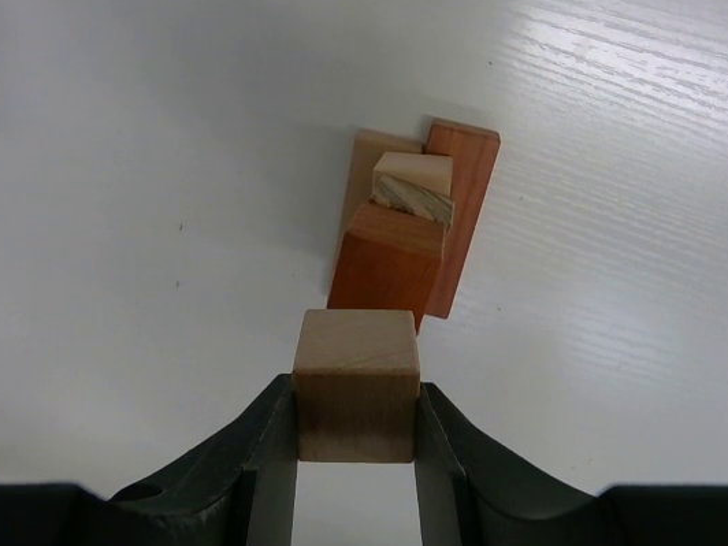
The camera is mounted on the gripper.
**Question:** Tell me how wide the tan cube at pixel (356, 363) is. Use cm. A rough figure will do. Just the number.
**Answer:** 3

**Question:** Which has more distance from the camera: the tan cube at pixel (356, 363) or the smooth reddish-brown rectangular wood block at pixel (389, 260)?
**Answer:** smooth reddish-brown rectangular wood block

